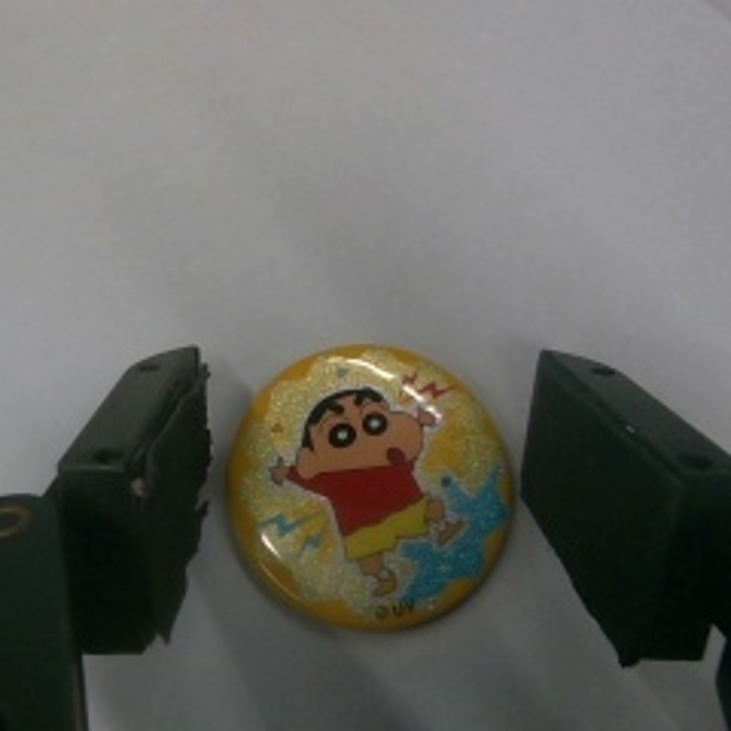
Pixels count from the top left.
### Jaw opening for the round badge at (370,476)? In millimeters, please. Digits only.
44

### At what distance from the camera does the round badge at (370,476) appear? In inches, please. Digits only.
4.0

